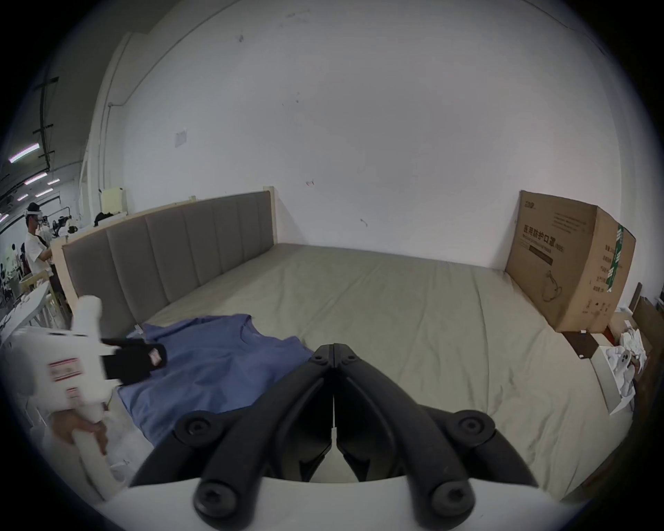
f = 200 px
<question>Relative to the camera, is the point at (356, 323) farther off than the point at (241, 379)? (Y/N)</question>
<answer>Y.</answer>
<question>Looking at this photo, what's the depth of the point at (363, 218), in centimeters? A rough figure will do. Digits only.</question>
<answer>108</answer>
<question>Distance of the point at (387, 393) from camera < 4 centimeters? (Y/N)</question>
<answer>N.</answer>
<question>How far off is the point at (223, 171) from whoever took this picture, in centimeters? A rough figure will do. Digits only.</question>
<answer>124</answer>
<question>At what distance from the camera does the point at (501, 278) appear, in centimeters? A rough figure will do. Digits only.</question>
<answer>80</answer>
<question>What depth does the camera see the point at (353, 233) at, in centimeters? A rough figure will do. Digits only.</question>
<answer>113</answer>
